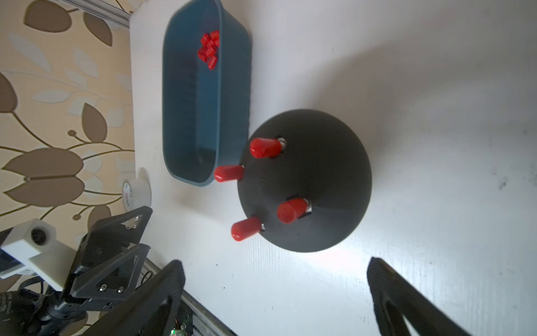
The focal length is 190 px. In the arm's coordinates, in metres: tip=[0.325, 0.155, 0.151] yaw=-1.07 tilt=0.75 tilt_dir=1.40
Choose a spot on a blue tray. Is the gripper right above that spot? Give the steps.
Blue tray: pixel (205, 97)
Going straight down, the gripper lands at: (313, 241)
Offset right in the picture ≈ -0.276 m
Offset up in the picture ≈ 0.168 m
Picture right, in the arm's axes = (cos(yaw), sin(yaw)) = (cos(-1.07), sin(-1.07)) = (0.480, -0.877)
Picture up, in the arm's axes = (-sin(yaw), cos(yaw)) = (0.877, 0.480)
Move = offset right × picture right + offset up × picture up = -0.276 × (0.480, -0.877) + 0.168 × (0.877, 0.480) = (0.015, 0.323) m
New position = tip + move = (0.325, 0.155) + (0.015, 0.323) = (0.340, 0.478) m
Distance to move = √(0.015² + 0.323²) = 0.323 m
Lined up (within 0.02 m)? 0.323 ≥ 0.02, so no
